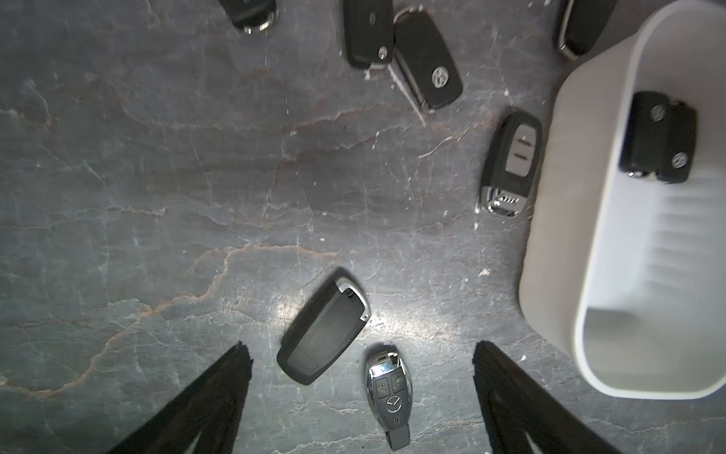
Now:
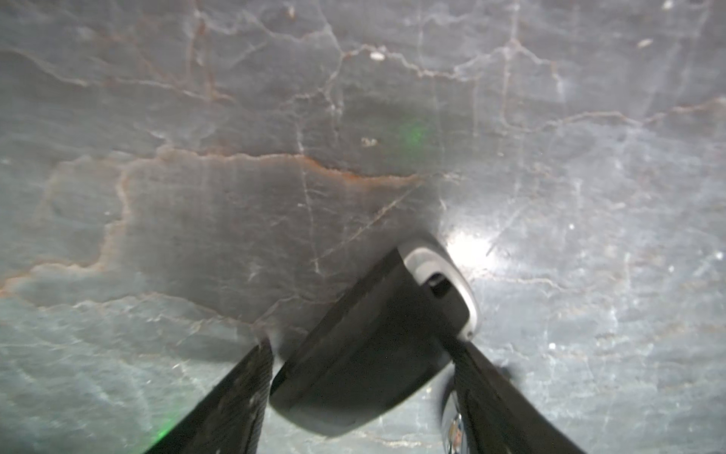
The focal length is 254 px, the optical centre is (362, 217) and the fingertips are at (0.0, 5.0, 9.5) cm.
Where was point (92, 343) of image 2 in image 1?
[185, 341]
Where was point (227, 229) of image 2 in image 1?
[265, 276]
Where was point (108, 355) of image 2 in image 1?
[190, 349]
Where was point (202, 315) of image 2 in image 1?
[245, 321]
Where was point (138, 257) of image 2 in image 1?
[224, 290]
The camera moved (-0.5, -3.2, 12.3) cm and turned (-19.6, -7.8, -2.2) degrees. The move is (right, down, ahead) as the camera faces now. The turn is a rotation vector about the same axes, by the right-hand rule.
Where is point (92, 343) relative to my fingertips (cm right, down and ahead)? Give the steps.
Match in image 1: (185, 341)
Lens distortion: small
Without the rotation = (185, 341) rotated by (19.6, 7.8, 2.2) degrees = (243, 235)
Parallax in x = 243 - 92 = 151 px
Pixels from centre = 243 - 362 = -119 px
Depth = (focal length * move right - pixels from centre * move ahead) / parallax = (254 * (-0.5) - (-119) * 12.3) / 151 = (-127 - (-1463.7)) / 151 = 1336.7 / 151 = 8.9 cm
Right of the camera: about -9.5 cm
Down from the camera: about 4.1 cm
Offset = (right, down, depth) - fingertips = (-9.5, 4.1, 8.9) - (0.0, 5.0, 9.5) = (-9.5, -0.9, -0.6) cm
Would closing now pinch that exact spot? no
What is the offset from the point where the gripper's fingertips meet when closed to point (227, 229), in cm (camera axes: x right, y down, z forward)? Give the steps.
Match in image 1: (265, 276)
Lens distortion: small
Without the rotation = (265, 276) rotated by (19.6, 7.8, 2.2) degrees = (304, 184)
Parallax in x = 304 - 227 = 77 px
Pixels from centre = 304 - 362 = -58 px
Depth = (focal length * move right - pixels from centre * move ahead) / parallax = (254 * (-0.5) - (-58) * 12.3) / 77 = (-127 - (-713.4)) / 77 = 586.4 / 77 = 7.6 cm
Right of the camera = (x - centre x) * depth / focal length = (227 - 362) * 7.6 / 254 = -4.0 cm
Down from the camera = (y - centre y) * depth / focal length = (229 - 217) * 7.6 / 254 = 0.4 cm
Offset = (right, down, depth) - fingertips = (-4.0, 0.4, 7.6) - (0.0, 5.0, 9.5) = (-4.0, -4.6, -1.9) cm
Would closing now pinch that exact spot? no
